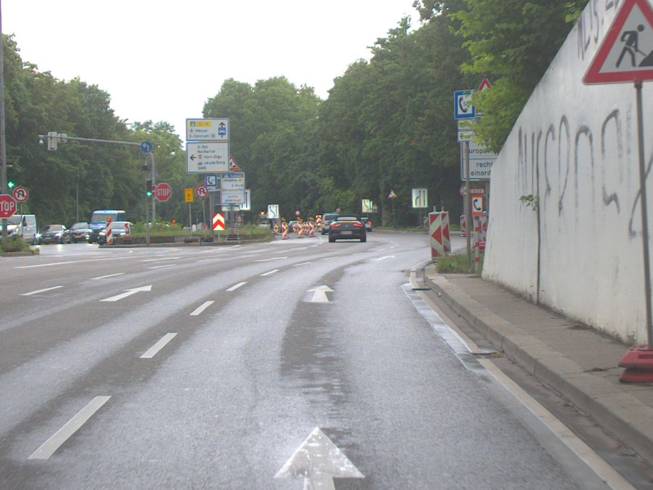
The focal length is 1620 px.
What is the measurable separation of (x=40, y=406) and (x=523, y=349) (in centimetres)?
569

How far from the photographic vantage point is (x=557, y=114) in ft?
66.8

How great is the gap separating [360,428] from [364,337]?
7262 millimetres

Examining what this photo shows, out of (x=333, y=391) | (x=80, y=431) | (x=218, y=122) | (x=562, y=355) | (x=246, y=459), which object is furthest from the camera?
(x=218, y=122)

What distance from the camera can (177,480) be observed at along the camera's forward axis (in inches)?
348

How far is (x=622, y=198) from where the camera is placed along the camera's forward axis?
15.8 m

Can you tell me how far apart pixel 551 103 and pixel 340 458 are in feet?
39.3

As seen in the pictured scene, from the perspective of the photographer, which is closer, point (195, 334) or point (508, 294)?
point (195, 334)

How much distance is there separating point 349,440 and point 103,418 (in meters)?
2.00

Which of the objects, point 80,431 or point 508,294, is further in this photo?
point 508,294

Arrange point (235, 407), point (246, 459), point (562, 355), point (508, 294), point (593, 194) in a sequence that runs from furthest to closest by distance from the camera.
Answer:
point (508, 294), point (593, 194), point (562, 355), point (235, 407), point (246, 459)

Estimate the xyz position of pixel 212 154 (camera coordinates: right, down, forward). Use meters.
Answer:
(-5.53, -4.35, 78.64)

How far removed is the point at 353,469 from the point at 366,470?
10 cm

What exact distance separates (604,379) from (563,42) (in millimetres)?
8442

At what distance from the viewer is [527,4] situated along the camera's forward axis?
65.6 feet

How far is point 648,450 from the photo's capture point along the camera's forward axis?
9.61 metres

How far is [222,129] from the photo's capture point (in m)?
78.7

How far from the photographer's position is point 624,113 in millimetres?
15665

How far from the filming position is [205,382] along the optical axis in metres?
13.4

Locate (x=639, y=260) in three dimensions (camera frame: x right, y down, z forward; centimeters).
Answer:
(290, 15, 1511)

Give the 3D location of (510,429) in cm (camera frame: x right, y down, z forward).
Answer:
(123, 122, 1089)

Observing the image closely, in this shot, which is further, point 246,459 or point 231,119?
point 231,119

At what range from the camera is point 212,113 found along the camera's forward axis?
78637 millimetres
